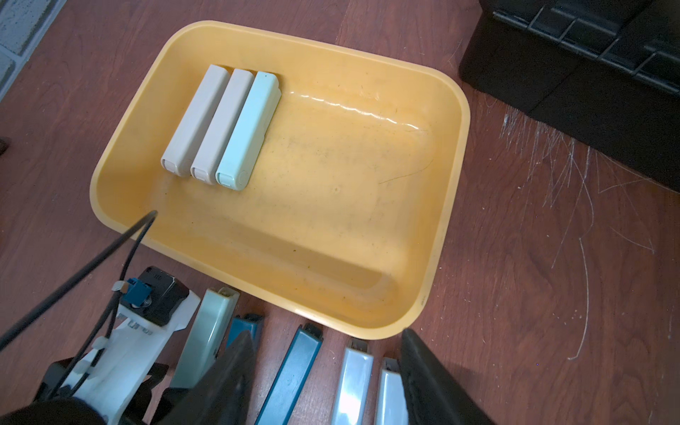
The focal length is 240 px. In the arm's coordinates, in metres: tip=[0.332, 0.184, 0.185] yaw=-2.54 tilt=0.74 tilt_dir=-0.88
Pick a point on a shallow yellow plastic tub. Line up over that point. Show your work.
Shallow yellow plastic tub: at (327, 239)
Spot straight below the gripper: (343, 306)
Gap right in the image ≈ -0.019 m
Gap up in the image ≈ 0.066 m
Image right, in the arm's axes = (cos(yaw), sin(yaw)) = (cos(-2.54), sin(-2.54)) = (-0.824, -0.566)
Image up, in the arm's axes = (-sin(yaw), cos(yaw)) = (0.566, -0.824)
Move = gap right × image right + gap up × image up = -0.019 × (-0.824, -0.566) + 0.066 × (0.566, -0.824) = (0.053, -0.044) m
Goal = tip + move = (0.332, 0.184) + (0.053, -0.044) = (0.385, 0.140) m
Length of the move = √(0.053² + (-0.044)²) = 0.069 m
Lined up before the move (within 0.02 m)? 0.069 ≥ 0.02, so no
